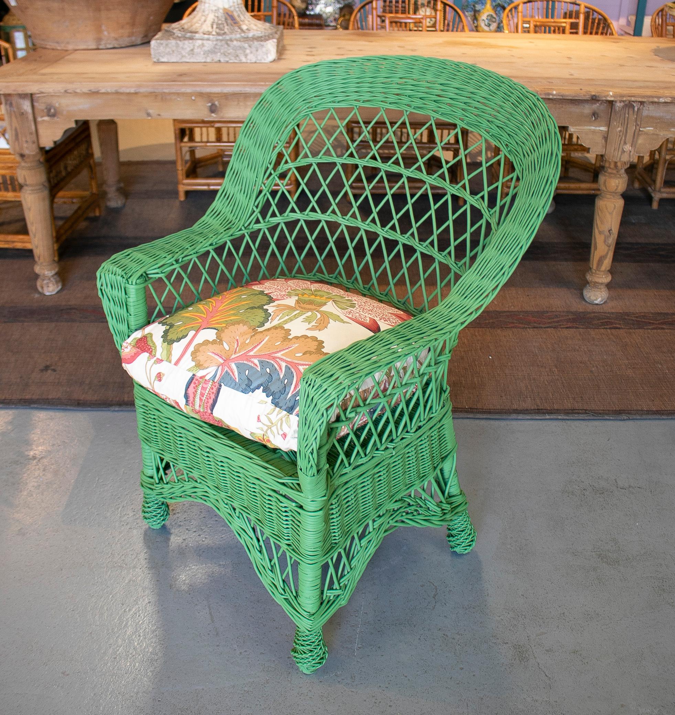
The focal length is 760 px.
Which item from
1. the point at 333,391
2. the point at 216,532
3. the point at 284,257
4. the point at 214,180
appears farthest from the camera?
the point at 214,180

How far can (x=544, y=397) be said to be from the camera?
223cm

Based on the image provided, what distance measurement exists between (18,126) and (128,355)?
1.35m

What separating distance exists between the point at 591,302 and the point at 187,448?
1757 millimetres

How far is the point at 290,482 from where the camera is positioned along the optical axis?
4.29 ft

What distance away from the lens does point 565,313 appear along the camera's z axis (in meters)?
2.68

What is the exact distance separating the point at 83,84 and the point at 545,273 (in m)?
1.78

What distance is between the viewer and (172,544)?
174cm

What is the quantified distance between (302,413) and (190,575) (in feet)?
2.15

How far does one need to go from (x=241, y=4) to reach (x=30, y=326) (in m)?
1.39

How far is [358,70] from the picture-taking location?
1.65 meters

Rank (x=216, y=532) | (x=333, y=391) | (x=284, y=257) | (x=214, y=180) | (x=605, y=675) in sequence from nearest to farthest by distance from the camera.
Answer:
1. (x=333, y=391)
2. (x=605, y=675)
3. (x=216, y=532)
4. (x=284, y=257)
5. (x=214, y=180)

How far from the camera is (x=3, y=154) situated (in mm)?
2883

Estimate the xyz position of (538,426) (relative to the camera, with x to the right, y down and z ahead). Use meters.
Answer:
(0.56, 0.19, 2.13)

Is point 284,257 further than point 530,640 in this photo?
Yes

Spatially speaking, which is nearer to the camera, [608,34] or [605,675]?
[605,675]

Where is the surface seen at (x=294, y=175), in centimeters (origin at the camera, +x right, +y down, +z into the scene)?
(-21, -90, 379)

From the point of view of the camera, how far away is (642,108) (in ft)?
7.86

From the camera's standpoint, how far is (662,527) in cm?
178

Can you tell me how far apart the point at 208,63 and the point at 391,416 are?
1.84 meters

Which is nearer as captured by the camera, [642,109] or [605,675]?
[605,675]

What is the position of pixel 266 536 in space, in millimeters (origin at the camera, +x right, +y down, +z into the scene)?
(-141, 355, 1518)

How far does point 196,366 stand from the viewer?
1.41 meters
